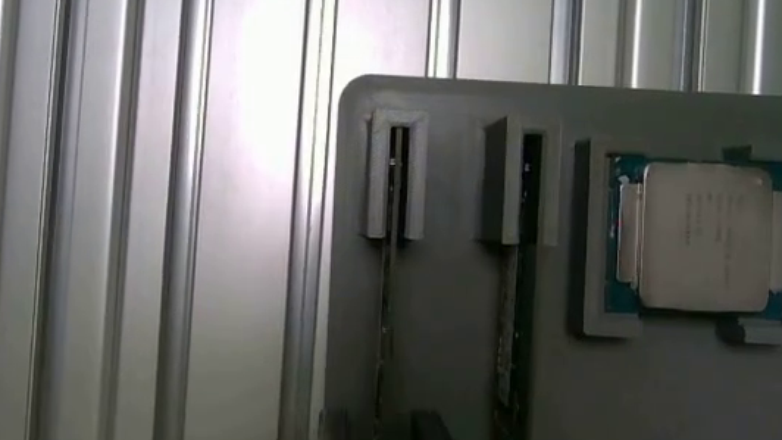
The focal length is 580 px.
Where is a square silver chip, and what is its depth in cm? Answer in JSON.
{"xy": [707, 211], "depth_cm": 16.4}
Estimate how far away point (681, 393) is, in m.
0.176
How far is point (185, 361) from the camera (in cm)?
18.5
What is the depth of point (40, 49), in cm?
18.4
